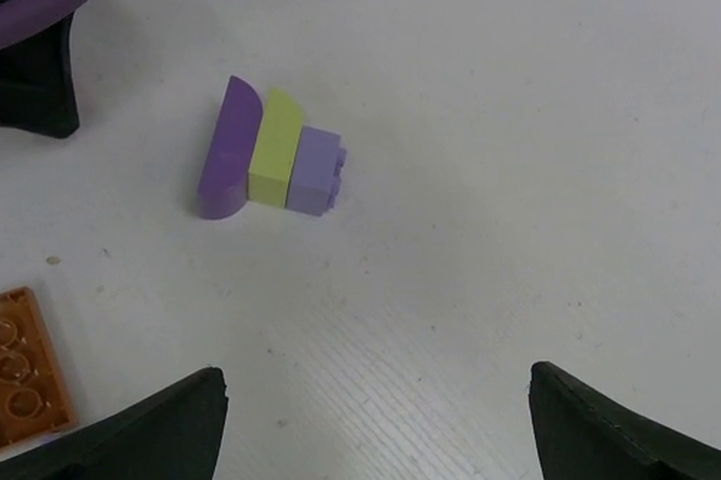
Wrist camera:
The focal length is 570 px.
<question>From the viewpoint of someone facing the lens, which side is the orange plate brick at (0, 336) on when compared to the yellow-green brick at (284, 118), right or left?</question>
<answer>right</answer>
<question>If the image is rotated 180 degrees, which side of the orange plate brick at (0, 336) does the yellow-green brick at (284, 118) end up on: right or left?</question>
<answer>left</answer>
<question>If the image is revealed gradually from the bottom up, which of the orange plate brick at (0, 336) or the yellow-green brick at (284, 118) appears last?</question>
<answer>the yellow-green brick</answer>
